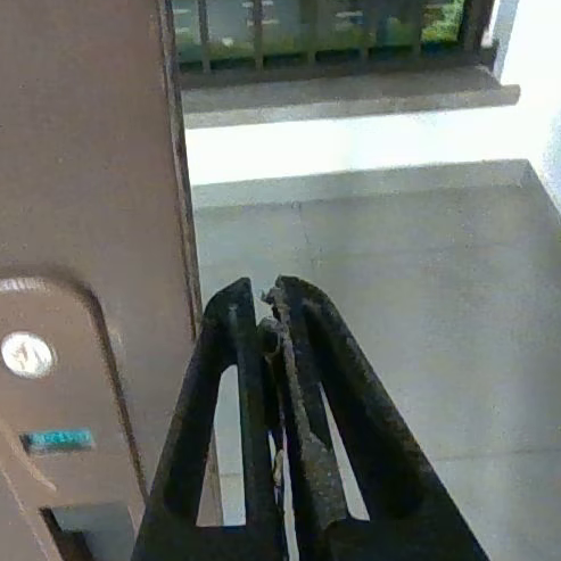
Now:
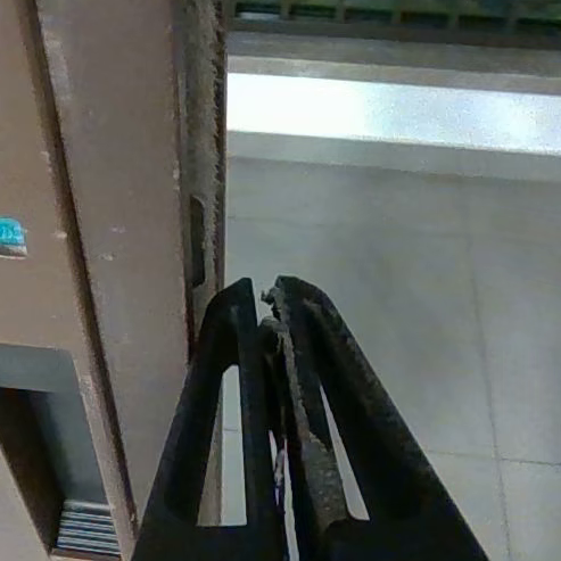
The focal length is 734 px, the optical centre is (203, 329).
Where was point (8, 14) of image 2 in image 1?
moved
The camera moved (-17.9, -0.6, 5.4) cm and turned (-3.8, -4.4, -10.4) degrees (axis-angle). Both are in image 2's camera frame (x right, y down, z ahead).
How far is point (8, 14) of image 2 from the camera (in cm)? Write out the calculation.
In image 1: it moved, so can't triangulate
Estimated depth ≈ 15.2 cm
